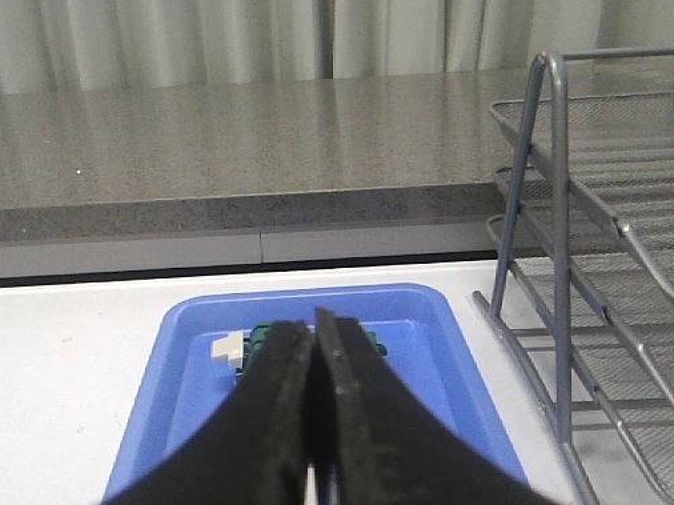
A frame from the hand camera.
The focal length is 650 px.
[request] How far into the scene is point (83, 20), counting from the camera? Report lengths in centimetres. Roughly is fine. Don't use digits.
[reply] One hundred nineteen centimetres
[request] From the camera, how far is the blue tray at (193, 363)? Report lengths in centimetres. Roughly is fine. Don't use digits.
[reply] Fifty-nine centimetres
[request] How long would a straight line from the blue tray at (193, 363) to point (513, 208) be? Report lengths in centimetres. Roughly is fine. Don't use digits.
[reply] Thirty-one centimetres
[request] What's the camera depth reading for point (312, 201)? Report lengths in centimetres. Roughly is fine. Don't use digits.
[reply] Seventy-one centimetres
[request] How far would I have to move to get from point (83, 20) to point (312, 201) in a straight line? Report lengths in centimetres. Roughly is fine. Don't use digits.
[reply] Seventy-five centimetres
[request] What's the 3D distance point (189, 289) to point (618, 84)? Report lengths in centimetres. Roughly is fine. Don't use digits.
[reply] Eighty centimetres
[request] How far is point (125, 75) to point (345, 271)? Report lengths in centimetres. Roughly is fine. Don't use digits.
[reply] Seventy-seven centimetres
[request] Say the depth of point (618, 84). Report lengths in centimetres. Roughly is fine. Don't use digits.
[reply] One hundred nine centimetres
